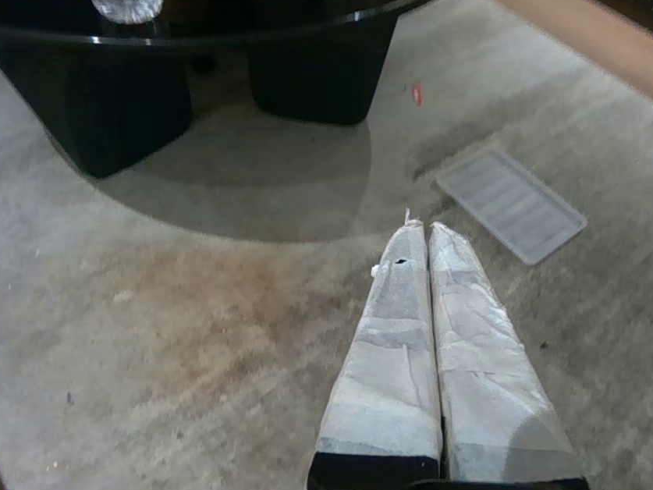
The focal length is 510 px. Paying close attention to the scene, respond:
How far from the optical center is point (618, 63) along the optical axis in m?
1.33

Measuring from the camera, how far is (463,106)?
3.822ft

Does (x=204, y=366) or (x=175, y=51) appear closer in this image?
(x=175, y=51)

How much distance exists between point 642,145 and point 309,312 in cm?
89.0

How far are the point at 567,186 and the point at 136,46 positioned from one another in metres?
0.86

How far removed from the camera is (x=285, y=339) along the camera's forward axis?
0.79 m

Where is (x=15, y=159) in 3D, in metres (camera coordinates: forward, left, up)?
(1.003, 0.574, 0.157)

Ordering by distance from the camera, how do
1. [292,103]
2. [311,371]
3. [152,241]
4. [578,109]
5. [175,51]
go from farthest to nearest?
[578,109]
[292,103]
[152,241]
[311,371]
[175,51]

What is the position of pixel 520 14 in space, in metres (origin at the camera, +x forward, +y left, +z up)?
(1.463, -0.575, 0.681)

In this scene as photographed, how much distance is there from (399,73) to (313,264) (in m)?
0.61

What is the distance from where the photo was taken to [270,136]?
1.07m

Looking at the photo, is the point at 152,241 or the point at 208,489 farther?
the point at 152,241

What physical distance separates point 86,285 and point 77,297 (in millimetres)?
24

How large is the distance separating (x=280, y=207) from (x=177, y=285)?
9.15 inches

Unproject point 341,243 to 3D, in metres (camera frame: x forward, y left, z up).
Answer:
(0.905, -0.028, 0.000)

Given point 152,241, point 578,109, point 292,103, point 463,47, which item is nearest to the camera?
point 152,241

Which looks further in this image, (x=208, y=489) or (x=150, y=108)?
(x=150, y=108)

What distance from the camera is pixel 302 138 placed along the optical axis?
42.17 inches

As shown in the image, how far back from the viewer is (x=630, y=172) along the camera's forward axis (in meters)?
1.05

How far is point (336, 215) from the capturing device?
37.22 inches

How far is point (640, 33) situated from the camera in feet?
4.72

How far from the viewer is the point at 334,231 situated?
92.2 centimetres

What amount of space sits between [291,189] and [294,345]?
32.6 centimetres
